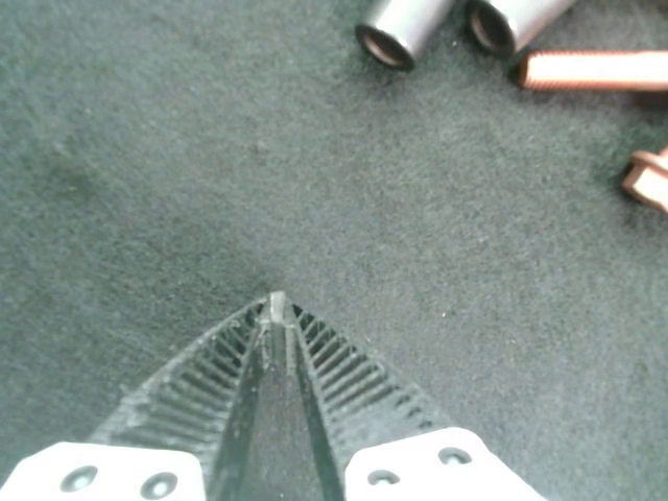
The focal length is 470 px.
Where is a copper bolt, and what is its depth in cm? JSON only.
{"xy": [559, 70], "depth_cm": 14.5}
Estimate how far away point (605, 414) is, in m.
0.156
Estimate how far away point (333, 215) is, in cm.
15.2
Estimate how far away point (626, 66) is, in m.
0.145
